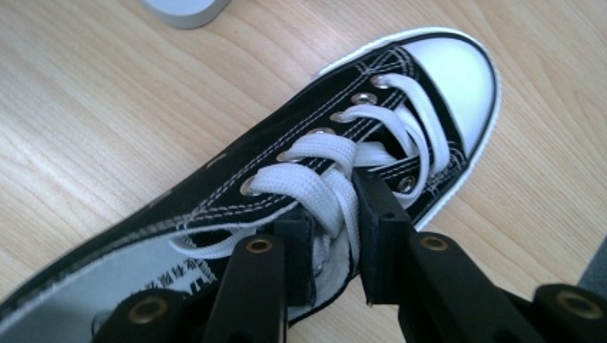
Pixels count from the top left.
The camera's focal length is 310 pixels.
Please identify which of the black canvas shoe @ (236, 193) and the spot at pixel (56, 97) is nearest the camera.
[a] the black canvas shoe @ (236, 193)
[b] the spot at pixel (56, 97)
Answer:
[a]
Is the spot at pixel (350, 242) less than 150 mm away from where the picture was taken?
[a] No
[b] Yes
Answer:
[b]
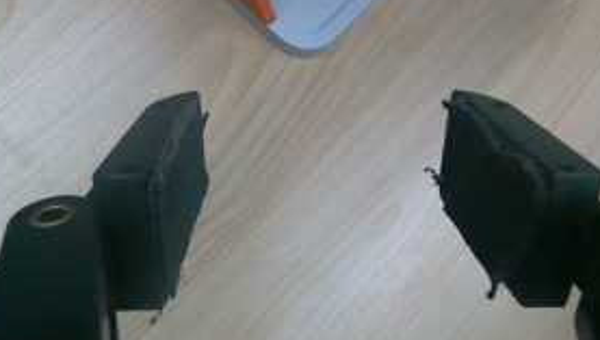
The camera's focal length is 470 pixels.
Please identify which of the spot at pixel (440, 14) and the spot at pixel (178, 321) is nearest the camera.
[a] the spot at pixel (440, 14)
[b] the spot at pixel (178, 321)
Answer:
[b]
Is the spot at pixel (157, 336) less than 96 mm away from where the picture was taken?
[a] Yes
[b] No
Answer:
[b]
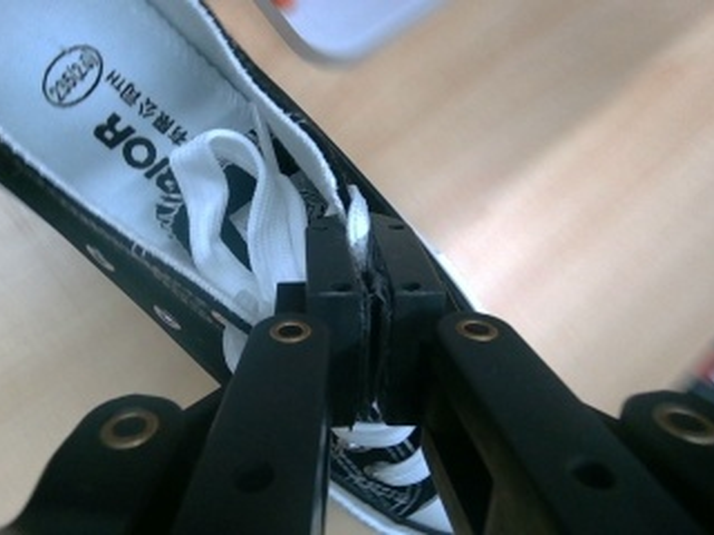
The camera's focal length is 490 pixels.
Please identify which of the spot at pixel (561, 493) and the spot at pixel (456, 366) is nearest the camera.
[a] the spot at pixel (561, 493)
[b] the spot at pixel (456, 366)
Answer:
[a]
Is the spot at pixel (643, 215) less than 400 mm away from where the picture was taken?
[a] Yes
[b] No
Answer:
[a]
